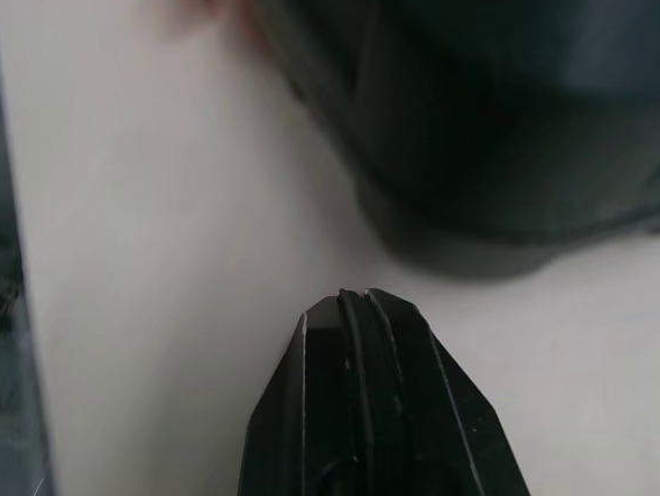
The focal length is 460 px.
**Question:** What depth would a depth sensor at the camera report for pixel (319, 259)?
**Answer:** Approximately 10.9 cm.

**Question:** Checking: how far is pixel (381, 481) from my camera right now?
**Answer:** Roughly 5.6 cm.

**Question:** Range to pixel (313, 273)?
**Answer:** The depth is 10.6 cm.

**Question:** How far is pixel (324, 346) from me, looking through this camera?
**Answer:** The depth is 6.7 cm.

**Question:** How far is it from pixel (319, 259) over to pixel (187, 41)?
**Answer:** Somewhere around 8.7 cm.

**Question:** Find how much deeper pixel (187, 41) is than pixel (401, 356) in this image.
**Answer:** 7.7 cm more distance.

**Question:** What distance separates pixel (122, 351) from the camera?
**Answer:** It's 9.9 cm away.

**Question:** How far is pixel (313, 273) located from pixel (324, 346)?
**Answer:** 4.1 cm or so.

